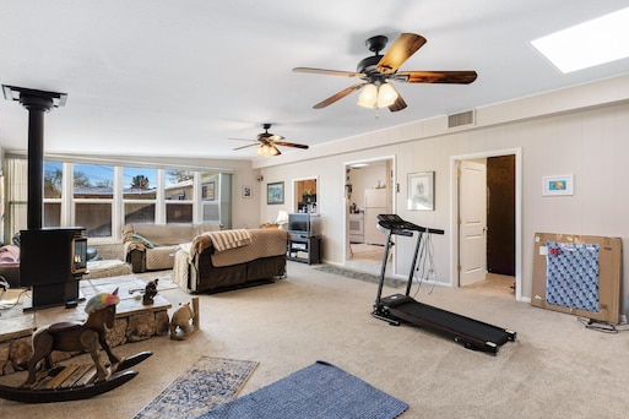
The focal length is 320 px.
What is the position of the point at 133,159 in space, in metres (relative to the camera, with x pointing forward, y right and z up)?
(6.94, -4.07, 1.10)

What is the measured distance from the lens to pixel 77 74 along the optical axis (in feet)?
9.47

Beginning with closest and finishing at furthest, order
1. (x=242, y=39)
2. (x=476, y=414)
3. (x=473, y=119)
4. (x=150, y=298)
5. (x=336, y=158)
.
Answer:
1. (x=476, y=414)
2. (x=242, y=39)
3. (x=150, y=298)
4. (x=473, y=119)
5. (x=336, y=158)

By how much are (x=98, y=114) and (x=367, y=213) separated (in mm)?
7484

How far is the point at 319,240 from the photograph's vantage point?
6976 millimetres

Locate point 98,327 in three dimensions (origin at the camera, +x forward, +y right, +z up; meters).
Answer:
(2.10, -1.50, -0.82)

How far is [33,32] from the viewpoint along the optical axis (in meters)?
2.19

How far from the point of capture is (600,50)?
9.40 ft

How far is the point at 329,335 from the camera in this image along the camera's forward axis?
3.01 metres

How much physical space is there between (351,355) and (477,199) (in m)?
3.71

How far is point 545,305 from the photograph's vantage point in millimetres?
3894

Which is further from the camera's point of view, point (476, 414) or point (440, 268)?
point (440, 268)

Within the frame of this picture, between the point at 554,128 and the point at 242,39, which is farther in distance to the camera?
the point at 554,128

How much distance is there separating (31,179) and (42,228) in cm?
50

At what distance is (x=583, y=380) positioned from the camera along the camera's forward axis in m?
2.29

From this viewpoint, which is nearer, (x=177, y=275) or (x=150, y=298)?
(x=150, y=298)

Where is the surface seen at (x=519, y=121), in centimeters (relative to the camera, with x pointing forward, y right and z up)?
(420, 254, 109)

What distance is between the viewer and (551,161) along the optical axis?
3999mm

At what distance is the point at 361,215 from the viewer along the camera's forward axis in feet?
33.2

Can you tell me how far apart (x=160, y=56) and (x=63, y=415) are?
265cm

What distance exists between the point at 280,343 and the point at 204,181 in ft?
20.2

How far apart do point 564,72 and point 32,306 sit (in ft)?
17.7

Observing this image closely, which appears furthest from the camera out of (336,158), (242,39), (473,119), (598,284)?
(336,158)
